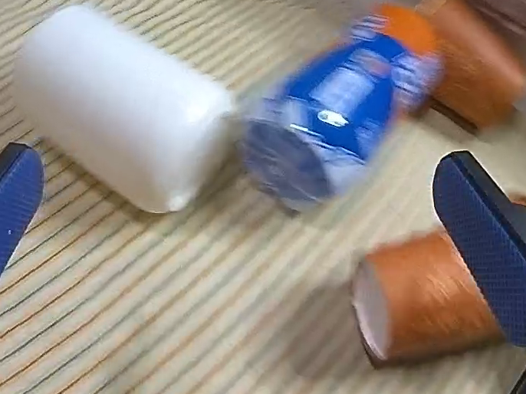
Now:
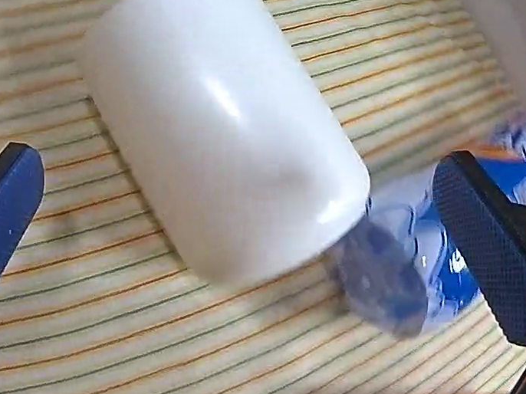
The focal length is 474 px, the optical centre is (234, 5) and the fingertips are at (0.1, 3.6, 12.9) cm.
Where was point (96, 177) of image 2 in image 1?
[60, 188]
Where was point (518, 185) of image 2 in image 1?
[358, 55]
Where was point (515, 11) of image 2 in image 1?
out of view
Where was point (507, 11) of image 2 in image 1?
out of view
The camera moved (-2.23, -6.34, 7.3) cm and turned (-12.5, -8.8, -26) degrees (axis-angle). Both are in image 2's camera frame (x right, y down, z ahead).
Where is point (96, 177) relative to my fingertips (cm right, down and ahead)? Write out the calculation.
Match in image 1: (60, 188)
Lens distortion: large, but it has little effect on this depth
With the camera's turn undone = (60, 188) rotated by (12.5, 8.8, 26) degrees = (108, 5)
Shift in y = 5 − 177 = -172 px
Pixels from centre = 5 − 5 = 0 px
Depth = (focal length × move down − pixels from centre × move ahead) ÷ shift = (474 × (-6.34) − 0 × 7.3) ÷ (-172) = (-3005.16 − 0) ÷ (-172) = -3005.16 ÷ (-172) = 17.5 cm
Right of the camera ≈ -5.5 cm
Down from the camera ≈ 6.9 cm
Offset = (right, down, depth) − fingertips = (-5.5, 6.9, 17.5) − (0.1, 3.6, 12.9) = (-5.6, 3.3, 4.6) cm
If I closed now, would that point be between the fingertips? no
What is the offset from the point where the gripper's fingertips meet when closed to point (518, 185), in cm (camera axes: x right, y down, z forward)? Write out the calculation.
Match in image 1: (358, 55)
Lens distortion: too large to triangulate
Depth by eye ≈ 15.8 cm
Right of the camera ≈ 11.6 cm
Down from the camera ≈ 7.3 cm
Offset = (right, down, depth) − fingertips = (11.6, 7.3, 15.8) − (0.1, 3.6, 12.9) = (11.5, 3.7, 2.9) cm
If I closed now, would that point be between the fingertips? no
